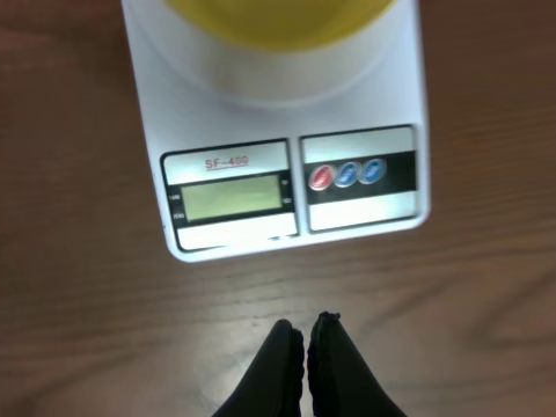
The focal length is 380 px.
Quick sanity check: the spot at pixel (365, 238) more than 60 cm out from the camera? No.
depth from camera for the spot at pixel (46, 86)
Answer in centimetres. 21.3
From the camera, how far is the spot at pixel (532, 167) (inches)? 9.2
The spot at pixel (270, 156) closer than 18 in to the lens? Yes.
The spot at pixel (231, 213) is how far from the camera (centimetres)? 20.9
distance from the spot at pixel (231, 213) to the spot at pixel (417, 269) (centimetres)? 12.5
